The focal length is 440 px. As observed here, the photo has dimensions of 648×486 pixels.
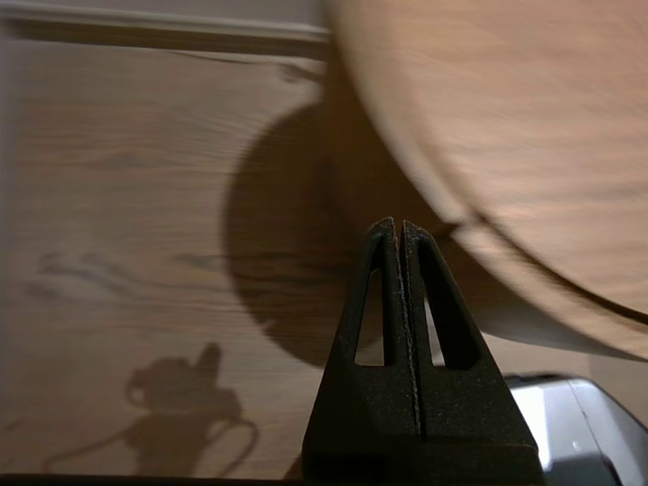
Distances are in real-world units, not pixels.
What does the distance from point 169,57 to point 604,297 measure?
2.610ft

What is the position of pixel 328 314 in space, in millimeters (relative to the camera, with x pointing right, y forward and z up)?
(8, 766, -126)

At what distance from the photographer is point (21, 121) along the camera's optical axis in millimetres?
750

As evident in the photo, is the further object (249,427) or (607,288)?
(249,427)

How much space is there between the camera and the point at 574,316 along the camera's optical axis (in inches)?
7.57

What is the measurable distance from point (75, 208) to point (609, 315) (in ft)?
2.53

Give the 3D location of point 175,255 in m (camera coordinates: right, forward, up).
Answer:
(-0.246, 0.755, -0.021)

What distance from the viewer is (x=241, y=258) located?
770 millimetres

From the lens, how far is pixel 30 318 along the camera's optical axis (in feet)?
2.36

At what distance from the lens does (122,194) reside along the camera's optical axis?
75.5 centimetres

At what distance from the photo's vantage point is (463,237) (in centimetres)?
19.2

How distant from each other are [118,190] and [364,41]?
2.157 ft

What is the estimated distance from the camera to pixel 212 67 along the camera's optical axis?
80.2 cm

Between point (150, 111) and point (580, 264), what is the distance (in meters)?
0.75

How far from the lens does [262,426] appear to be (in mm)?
732

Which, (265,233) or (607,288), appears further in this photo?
(265,233)

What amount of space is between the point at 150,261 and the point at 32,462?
34.8 cm

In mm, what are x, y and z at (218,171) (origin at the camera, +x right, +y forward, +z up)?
(-181, 780, 123)

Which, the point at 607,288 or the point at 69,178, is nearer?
the point at 607,288

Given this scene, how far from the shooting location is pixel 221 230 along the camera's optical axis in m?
0.77

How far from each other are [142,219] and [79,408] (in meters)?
0.31
